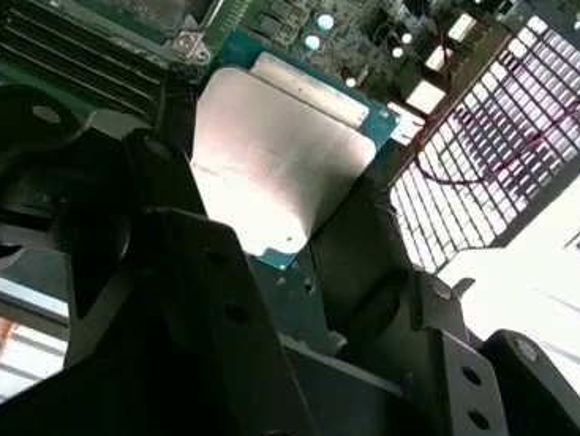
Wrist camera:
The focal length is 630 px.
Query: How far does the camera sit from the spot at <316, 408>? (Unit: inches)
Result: 3.1 inches, roughly.
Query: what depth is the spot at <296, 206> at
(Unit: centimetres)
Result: Looks like 15.4 centimetres.
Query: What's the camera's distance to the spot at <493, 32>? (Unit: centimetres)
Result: 31.0 centimetres or so.
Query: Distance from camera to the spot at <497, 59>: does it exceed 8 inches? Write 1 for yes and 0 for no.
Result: 1
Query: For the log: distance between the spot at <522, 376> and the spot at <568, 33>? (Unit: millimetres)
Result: It comes to 196 millimetres.
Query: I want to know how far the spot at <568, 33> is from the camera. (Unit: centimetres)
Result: Around 26.2 centimetres.
